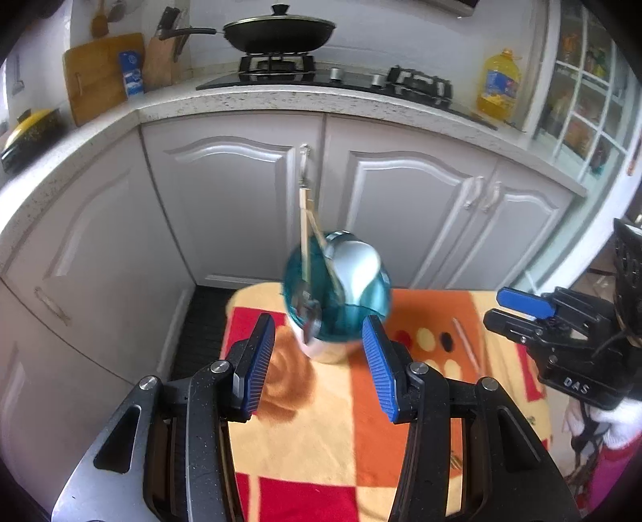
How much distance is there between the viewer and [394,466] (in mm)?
230

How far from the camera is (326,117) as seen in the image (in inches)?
17.34

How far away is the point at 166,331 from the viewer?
685 mm

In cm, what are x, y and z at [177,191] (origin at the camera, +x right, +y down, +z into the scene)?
(-38.1, -19.3, 57.6)

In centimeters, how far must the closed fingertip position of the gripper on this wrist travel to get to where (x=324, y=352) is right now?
15.6

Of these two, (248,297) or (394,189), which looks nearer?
(248,297)

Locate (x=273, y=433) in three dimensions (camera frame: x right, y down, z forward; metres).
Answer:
(-0.055, 0.217, 0.256)

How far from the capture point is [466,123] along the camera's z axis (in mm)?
398

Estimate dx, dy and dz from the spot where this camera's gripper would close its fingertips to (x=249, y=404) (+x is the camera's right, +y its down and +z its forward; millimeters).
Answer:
(-22, 11, -62)

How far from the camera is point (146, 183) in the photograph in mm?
513

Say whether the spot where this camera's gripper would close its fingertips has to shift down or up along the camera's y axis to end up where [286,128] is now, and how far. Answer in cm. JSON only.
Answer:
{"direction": "up", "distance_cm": 31.3}

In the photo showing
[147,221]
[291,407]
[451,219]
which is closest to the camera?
[291,407]

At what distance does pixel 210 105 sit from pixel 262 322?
0.482 meters

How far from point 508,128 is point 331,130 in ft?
2.371

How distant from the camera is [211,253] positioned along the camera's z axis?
0.764 meters

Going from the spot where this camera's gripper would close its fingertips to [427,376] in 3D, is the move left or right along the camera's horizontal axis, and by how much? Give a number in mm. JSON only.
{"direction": "right", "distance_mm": 38}

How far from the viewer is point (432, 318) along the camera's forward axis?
0.387m

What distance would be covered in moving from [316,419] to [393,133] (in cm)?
53.4

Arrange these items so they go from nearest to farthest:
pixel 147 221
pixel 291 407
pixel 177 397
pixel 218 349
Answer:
pixel 177 397 < pixel 291 407 < pixel 147 221 < pixel 218 349

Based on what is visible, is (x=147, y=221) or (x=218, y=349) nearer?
(x=147, y=221)

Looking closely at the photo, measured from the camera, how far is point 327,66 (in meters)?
0.742

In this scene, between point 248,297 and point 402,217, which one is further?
point 402,217

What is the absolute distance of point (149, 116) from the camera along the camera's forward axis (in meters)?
0.383

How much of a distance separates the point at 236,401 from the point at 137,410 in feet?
0.113

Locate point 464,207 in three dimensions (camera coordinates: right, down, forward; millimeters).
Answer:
(407, -153, 585)

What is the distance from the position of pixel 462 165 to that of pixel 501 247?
40.4cm

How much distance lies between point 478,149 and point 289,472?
70.9 cm
